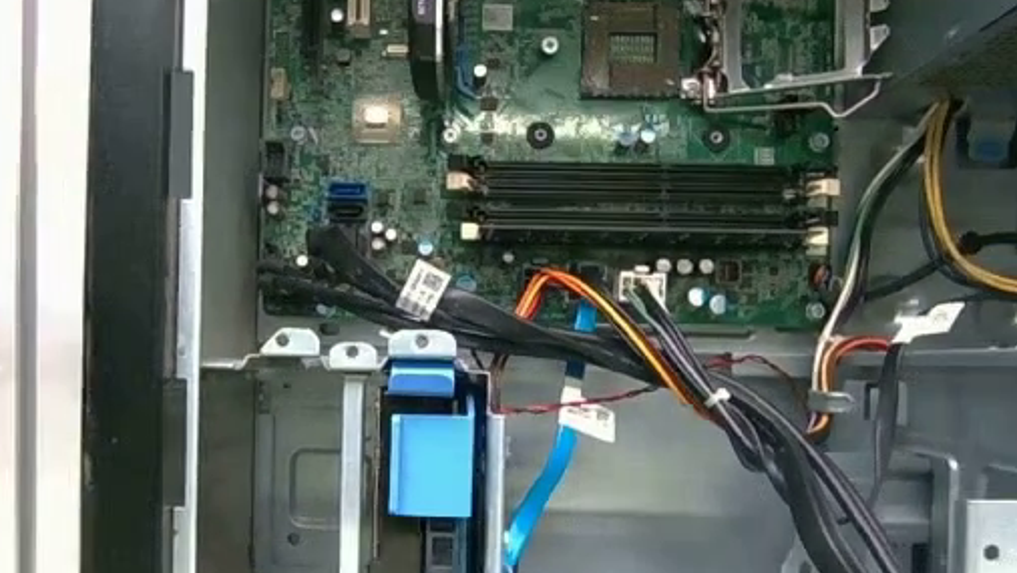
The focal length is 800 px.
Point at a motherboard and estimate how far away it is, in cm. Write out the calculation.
Pixel: (497, 65)
Endpoints: (268, 91), (824, 103)
Apparent size = √((824 - 268)² + (103 - 91)²) = 556 px
Real size ≈ 23.0 cm
Depth = focal length · real size / apparent size = 800 · 23.0 / 556 = 33.1 cm
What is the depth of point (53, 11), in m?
0.37
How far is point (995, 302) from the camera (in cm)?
30.6
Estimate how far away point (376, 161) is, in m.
0.35
